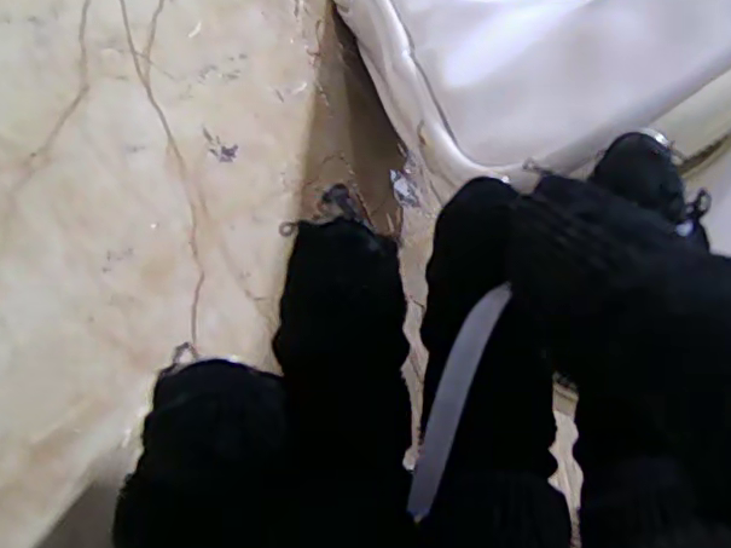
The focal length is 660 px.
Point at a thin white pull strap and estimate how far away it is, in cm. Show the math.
Pixel: (483, 317)
Endpoints: (409, 511), (493, 289)
Size in pixels = √((493 − 409)² + (511 − 289)²) = 237 px
True size ≈ 3.6 cm
Depth = focal length × true size / size in pixels = 660 × 3.6 / 237 = 10.0 cm
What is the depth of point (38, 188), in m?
0.115
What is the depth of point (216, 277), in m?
0.155
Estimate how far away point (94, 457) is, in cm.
11.2
